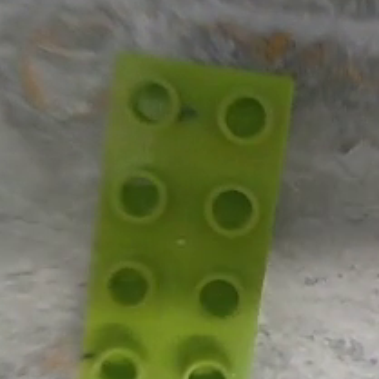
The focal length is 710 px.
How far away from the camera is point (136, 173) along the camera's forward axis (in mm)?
122

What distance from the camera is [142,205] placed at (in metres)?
0.125

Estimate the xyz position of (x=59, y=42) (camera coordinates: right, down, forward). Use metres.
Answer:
(-0.024, -0.027, 0.134)

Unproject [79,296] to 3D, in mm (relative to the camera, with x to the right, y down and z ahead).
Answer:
(-21, 21, 141)

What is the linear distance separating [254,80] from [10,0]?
0.048 m

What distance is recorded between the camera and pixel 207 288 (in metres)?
0.127

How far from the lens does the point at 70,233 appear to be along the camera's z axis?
5.47 inches

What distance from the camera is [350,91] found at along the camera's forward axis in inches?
5.19

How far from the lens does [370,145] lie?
0.133 metres

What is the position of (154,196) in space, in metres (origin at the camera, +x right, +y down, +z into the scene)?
(-0.006, 0.001, 0.125)

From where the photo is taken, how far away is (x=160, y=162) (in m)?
0.124

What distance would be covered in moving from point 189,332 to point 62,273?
0.029 m

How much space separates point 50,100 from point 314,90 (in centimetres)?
4.9

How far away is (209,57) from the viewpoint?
132 millimetres

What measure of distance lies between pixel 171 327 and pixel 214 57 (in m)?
0.050

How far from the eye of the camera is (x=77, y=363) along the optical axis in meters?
0.143
